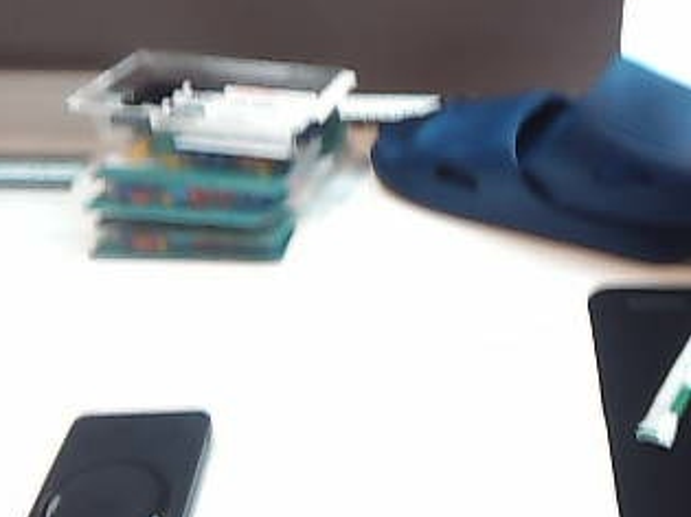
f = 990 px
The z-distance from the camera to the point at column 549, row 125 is 27.0 in.
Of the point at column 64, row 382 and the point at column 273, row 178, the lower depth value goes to the point at column 64, row 382.
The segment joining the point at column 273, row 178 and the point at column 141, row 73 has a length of 5.8 in.
